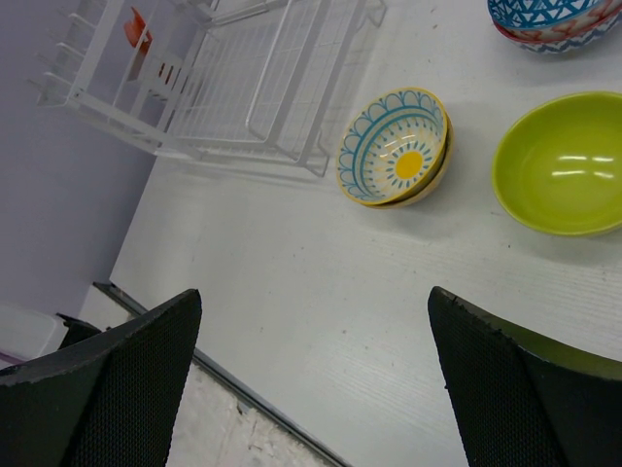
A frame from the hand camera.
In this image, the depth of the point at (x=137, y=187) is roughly 32.7 inches.
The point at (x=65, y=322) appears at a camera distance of 19.8 inches.
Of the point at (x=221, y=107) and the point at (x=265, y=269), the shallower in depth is the point at (x=265, y=269).
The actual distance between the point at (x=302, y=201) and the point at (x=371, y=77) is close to 7.2 inches.
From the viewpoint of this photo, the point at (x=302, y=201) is 19.9 inches away.
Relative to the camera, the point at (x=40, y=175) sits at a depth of 27.5 inches.
